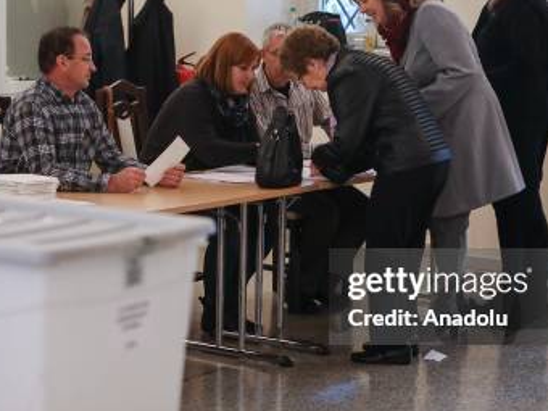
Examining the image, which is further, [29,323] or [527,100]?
[527,100]

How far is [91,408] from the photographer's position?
1746 mm

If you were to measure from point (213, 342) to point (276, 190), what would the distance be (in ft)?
2.58

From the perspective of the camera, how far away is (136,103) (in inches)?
236

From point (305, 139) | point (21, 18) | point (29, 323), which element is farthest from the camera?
point (21, 18)

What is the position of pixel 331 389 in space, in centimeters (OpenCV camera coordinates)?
(20, 63, 506)

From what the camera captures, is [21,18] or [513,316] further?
[21,18]

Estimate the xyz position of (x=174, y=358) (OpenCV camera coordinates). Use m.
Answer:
(-0.13, 0.20, 1.88)

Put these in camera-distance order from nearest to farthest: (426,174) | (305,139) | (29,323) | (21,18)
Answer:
1. (29,323)
2. (426,174)
3. (305,139)
4. (21,18)

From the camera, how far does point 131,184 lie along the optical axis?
16.1ft

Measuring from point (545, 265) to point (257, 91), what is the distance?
1369mm

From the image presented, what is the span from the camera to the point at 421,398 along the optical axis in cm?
497

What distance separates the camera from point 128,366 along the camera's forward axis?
179cm

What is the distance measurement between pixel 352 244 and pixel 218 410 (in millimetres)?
1448

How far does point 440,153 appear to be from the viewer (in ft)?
16.9

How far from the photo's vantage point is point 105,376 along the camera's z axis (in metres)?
1.76

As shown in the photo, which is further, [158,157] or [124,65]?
[124,65]

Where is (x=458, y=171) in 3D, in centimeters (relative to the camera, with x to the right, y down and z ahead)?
(68, -13, 548)

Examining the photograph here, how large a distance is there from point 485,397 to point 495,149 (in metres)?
1.00

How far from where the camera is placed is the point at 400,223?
17.0ft

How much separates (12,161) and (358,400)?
1.40 m

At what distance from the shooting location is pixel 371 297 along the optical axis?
549cm

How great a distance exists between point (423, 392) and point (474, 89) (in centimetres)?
115
